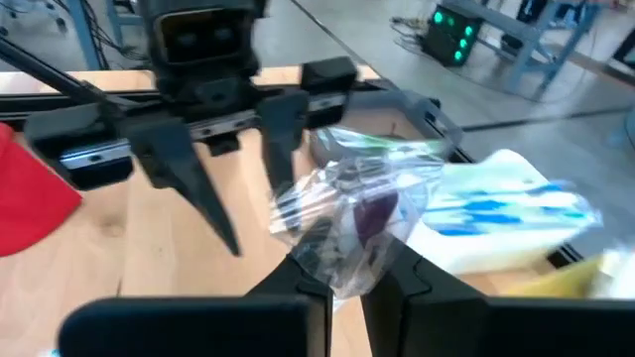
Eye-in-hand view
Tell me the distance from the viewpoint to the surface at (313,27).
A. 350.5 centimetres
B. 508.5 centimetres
A.
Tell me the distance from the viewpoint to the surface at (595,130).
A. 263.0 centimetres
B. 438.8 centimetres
A.
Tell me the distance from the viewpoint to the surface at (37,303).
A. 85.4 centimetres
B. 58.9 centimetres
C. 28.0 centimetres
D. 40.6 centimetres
C.
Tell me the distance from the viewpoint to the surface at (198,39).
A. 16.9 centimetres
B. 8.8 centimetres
A.
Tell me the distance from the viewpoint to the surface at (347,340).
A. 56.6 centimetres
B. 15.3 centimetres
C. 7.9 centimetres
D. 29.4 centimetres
D.
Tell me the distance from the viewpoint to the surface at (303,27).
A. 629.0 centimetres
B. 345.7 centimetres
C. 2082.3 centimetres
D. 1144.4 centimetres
B.
